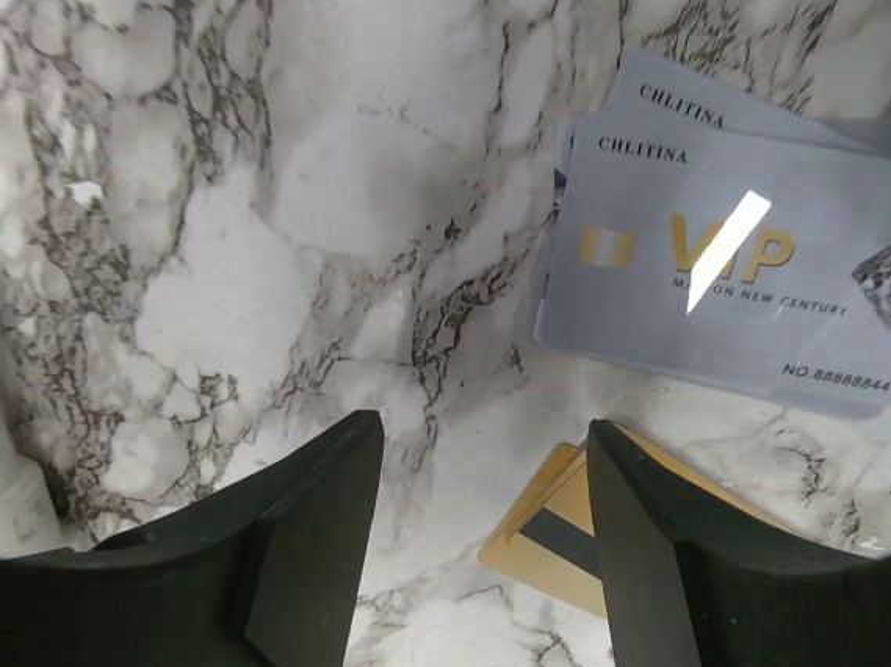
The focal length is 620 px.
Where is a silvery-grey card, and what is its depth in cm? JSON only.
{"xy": [777, 271], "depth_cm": 13.2}
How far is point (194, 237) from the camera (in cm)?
15.0
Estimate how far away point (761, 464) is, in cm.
16.2
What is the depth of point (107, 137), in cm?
14.0
